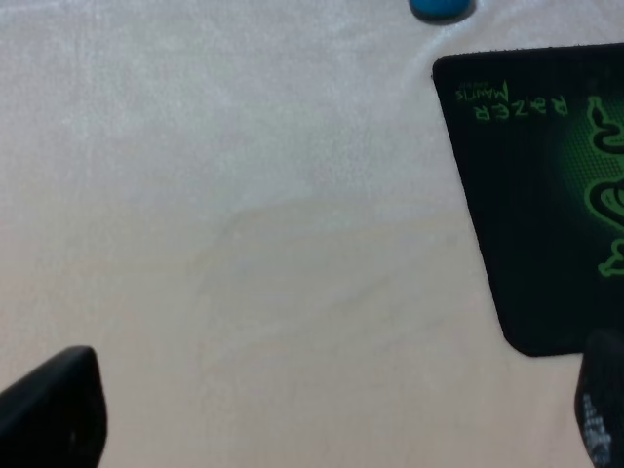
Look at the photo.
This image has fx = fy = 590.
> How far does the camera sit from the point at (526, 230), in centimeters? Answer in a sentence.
In this image, the depth of the point at (526, 230) is roughly 40.4cm.
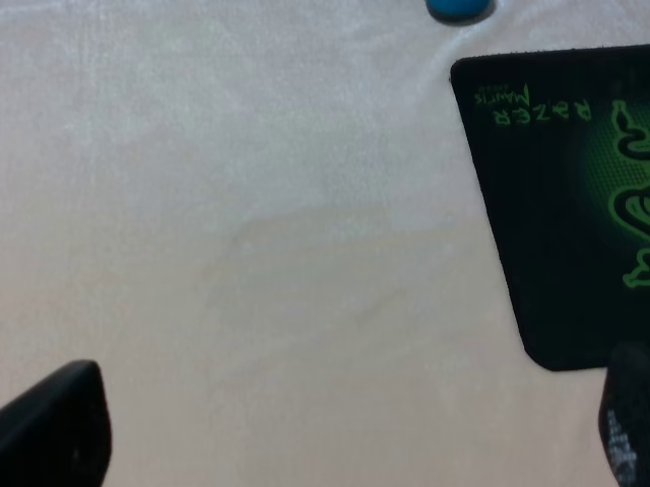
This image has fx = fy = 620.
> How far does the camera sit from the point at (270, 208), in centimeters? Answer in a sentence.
In this image, the depth of the point at (270, 208) is roughly 41.4cm.
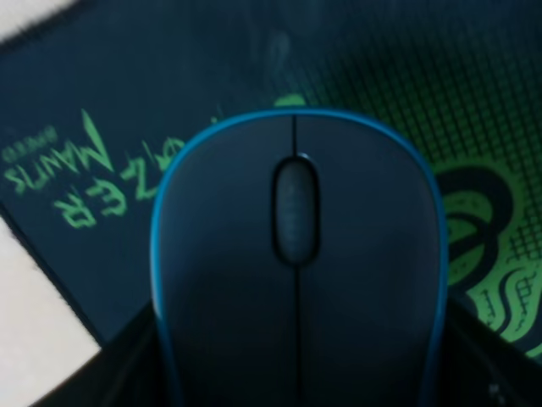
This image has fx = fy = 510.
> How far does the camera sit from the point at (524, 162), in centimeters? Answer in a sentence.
In this image, the depth of the point at (524, 162) is roughly 17.2cm.
